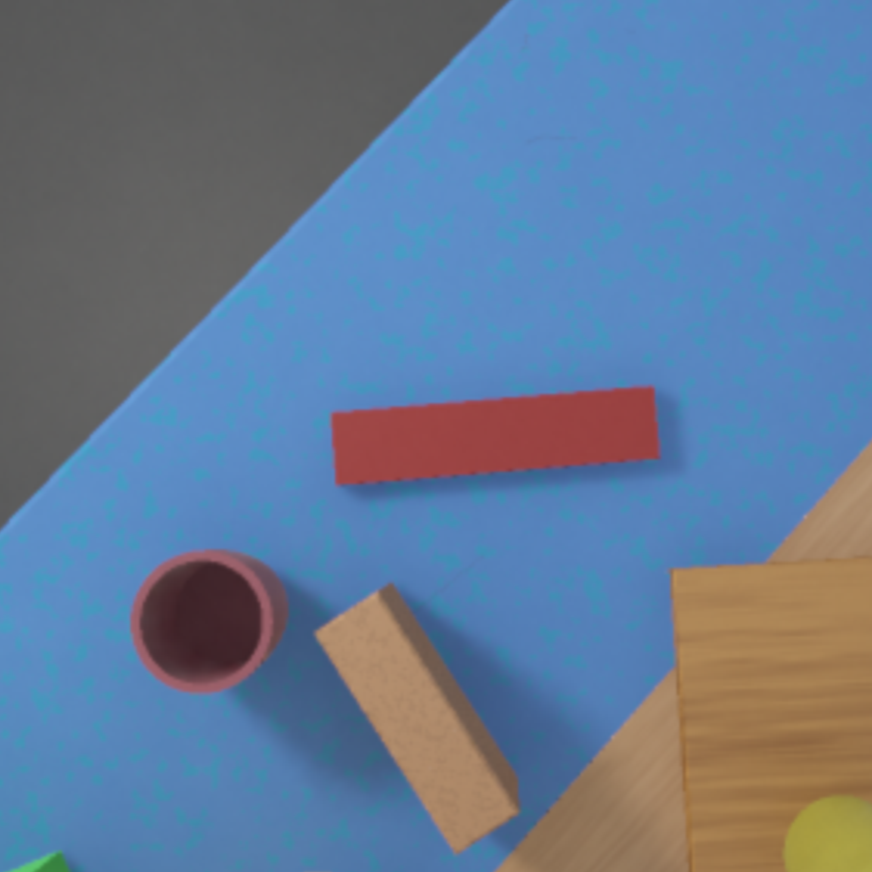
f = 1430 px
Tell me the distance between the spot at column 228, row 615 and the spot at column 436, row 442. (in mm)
67
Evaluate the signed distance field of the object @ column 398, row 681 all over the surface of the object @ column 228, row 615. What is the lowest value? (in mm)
10
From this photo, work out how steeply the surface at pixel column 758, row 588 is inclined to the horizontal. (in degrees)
0
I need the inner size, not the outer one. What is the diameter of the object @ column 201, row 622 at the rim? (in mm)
28
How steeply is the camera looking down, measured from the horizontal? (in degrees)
86
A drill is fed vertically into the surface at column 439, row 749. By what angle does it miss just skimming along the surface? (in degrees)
90
